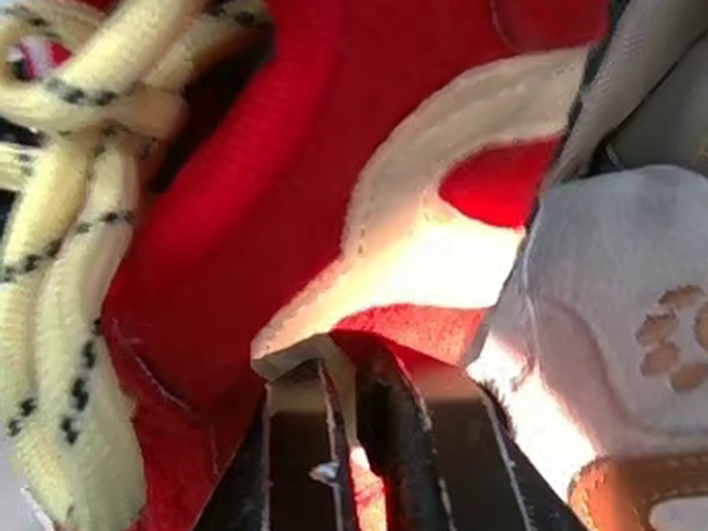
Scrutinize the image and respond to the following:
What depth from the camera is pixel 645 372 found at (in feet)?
0.456

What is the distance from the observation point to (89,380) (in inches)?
2.83

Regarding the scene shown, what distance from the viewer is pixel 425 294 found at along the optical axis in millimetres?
110

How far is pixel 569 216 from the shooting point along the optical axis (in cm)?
15.0

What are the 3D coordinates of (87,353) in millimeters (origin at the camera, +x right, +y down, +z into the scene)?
(-24, 8, 72)

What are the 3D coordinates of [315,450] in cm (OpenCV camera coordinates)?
(-0.4, 1.7, 7.2)

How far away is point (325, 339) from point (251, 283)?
0.017 metres

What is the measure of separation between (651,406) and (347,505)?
0.290 feet

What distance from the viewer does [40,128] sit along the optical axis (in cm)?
6.9

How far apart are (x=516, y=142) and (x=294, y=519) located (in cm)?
5.7

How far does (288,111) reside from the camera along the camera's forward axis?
75 millimetres

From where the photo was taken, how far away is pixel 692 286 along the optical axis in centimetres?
13.8

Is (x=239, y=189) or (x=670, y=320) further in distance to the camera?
(x=670, y=320)

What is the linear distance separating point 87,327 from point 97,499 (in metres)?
0.017

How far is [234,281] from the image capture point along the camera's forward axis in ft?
0.277

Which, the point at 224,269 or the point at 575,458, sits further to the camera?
the point at 575,458

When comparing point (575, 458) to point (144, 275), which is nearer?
point (144, 275)
